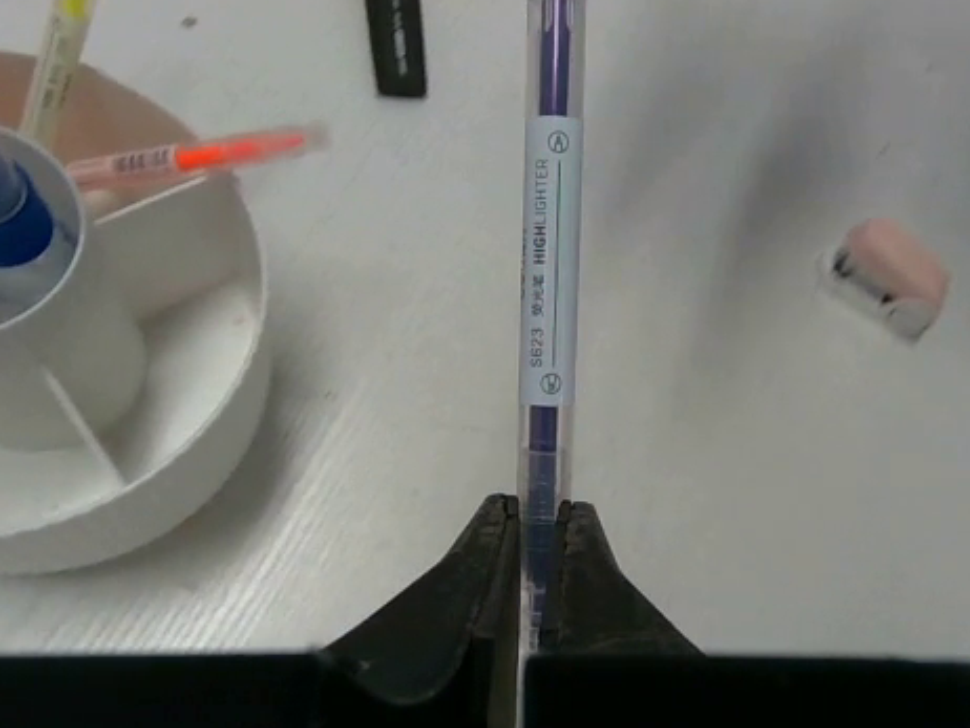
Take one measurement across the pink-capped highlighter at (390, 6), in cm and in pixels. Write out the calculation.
Physical size ≈ 2.6 cm
Opposite edges: (365, 10), (419, 3)
Apparent size = √((419 - 365)² + (10 - 3)²) = 54 px
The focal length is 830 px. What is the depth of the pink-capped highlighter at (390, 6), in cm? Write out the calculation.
Distance = focal length · physical size / apparent size = 830 · 2.6 / 54 = 40.0 cm
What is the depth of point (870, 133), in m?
0.478
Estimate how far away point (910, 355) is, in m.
0.435
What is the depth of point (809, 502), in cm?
38.9
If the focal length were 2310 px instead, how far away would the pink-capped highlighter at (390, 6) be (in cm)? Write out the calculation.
Distance = focal length · physical size / apparent size = 2310 · 2.6 / 54 = 111.2 cm
